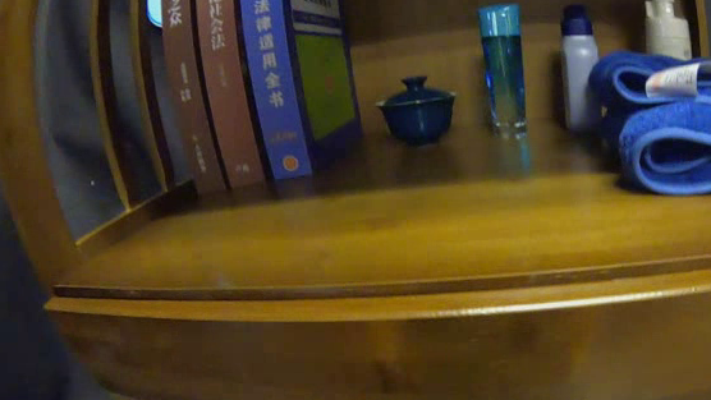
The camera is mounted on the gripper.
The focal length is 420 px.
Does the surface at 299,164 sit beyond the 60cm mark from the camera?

No.

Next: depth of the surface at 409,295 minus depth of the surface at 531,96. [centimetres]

-29.8

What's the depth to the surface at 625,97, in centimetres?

18.7

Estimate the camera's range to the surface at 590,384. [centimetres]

11.6

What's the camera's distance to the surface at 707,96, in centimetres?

15.6

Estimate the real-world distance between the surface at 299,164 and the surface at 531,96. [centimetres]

27.0

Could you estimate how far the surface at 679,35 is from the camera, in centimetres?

28.2

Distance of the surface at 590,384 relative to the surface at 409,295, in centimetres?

7.5

